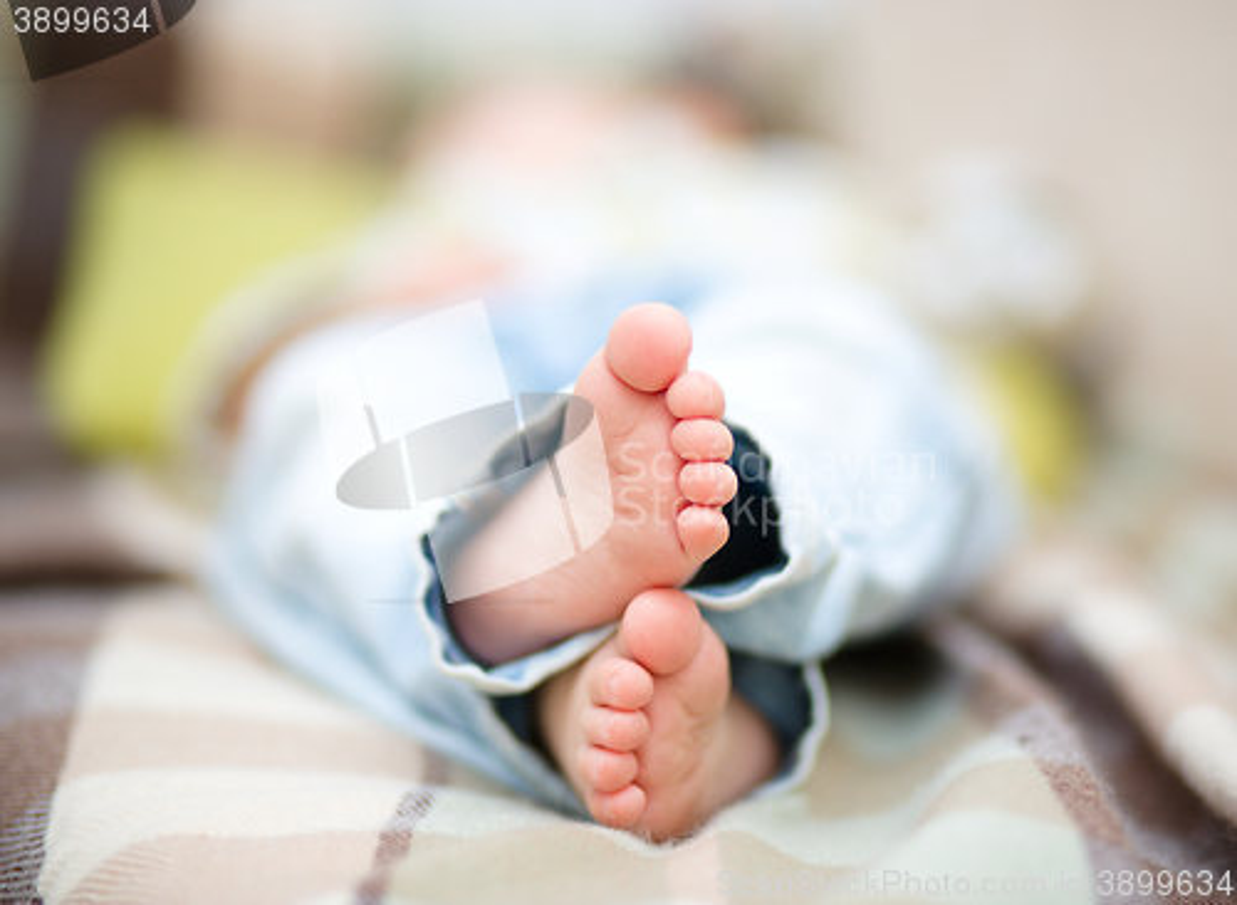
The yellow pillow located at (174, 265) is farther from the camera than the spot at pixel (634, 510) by 29.4 cm.
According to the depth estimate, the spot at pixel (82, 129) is 53.8 cm from the camera.
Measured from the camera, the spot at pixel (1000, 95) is 56.3 cm away.
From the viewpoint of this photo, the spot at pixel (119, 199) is 51.4 cm away.
